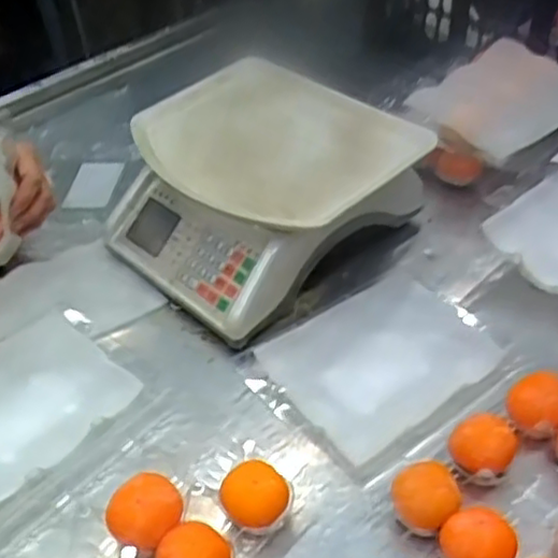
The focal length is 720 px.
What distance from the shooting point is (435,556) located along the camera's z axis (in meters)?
0.533

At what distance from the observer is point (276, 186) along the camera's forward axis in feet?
2.384

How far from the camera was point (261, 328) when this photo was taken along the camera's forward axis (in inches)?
28.23

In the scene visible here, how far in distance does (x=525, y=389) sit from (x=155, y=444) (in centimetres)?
32.7

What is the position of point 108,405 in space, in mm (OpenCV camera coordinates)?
(-159, 118, 659)

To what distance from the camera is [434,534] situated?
21.35 inches

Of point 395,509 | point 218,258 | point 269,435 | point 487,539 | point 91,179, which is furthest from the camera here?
point 91,179

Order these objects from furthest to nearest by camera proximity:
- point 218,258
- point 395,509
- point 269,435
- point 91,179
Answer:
point 91,179 > point 218,258 > point 269,435 > point 395,509

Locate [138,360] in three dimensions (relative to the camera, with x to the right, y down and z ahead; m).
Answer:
(-0.138, 0.080, 0.694)

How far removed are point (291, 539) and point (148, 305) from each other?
0.305m

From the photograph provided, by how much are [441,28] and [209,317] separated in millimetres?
565

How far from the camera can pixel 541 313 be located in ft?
2.318

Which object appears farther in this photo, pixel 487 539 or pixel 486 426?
pixel 486 426

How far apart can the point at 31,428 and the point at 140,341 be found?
13.2 centimetres

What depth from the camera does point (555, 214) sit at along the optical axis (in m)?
0.771

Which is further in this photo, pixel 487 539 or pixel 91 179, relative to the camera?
pixel 91 179

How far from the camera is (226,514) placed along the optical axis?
0.555m

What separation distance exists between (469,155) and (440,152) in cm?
3.4

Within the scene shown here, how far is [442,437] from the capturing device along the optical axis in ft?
2.002

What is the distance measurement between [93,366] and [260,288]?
178 millimetres

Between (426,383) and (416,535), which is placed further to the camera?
(426,383)

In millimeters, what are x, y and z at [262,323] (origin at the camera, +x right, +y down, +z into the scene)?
(-16, 44, 716)

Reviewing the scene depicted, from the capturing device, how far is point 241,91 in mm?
795
